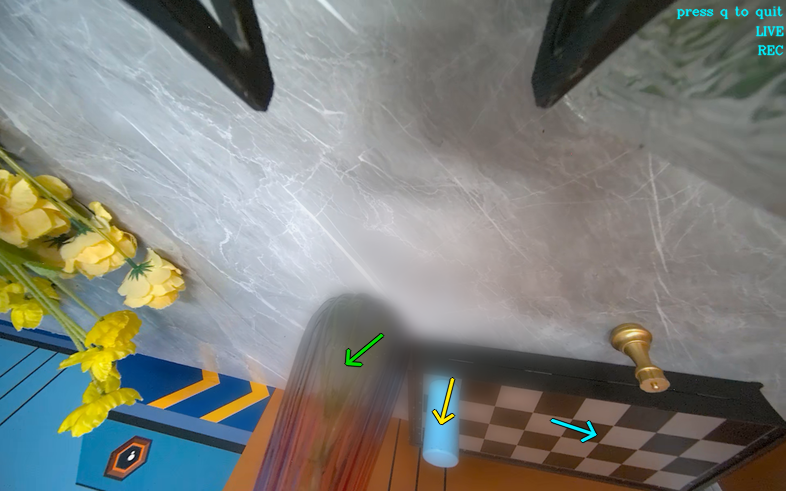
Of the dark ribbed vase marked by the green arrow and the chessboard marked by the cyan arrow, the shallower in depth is the dark ribbed vase.
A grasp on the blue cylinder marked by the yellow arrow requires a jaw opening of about 2.8 cm.
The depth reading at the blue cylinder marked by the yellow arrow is 23.5 cm.
